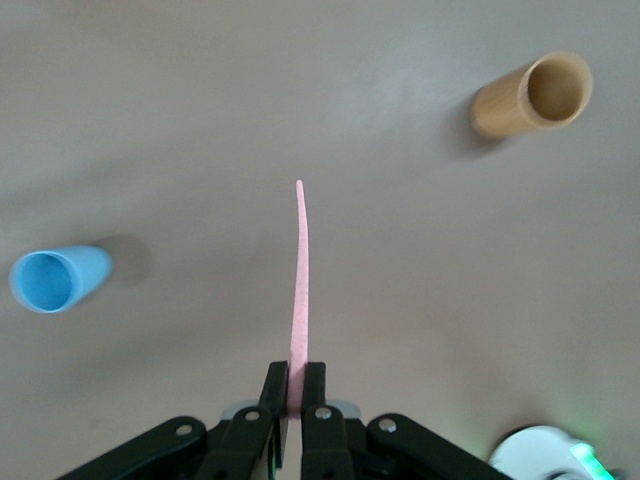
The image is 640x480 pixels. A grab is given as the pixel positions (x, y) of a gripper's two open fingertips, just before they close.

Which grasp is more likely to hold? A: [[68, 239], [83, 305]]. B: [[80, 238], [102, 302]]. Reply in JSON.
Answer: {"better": "A", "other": "slips"}

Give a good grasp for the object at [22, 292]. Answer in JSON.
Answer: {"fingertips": [[41, 244], [78, 307]]}

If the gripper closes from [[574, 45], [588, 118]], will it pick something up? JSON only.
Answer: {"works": false, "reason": "slips"}

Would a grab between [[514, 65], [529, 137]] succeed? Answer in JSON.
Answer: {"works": true}

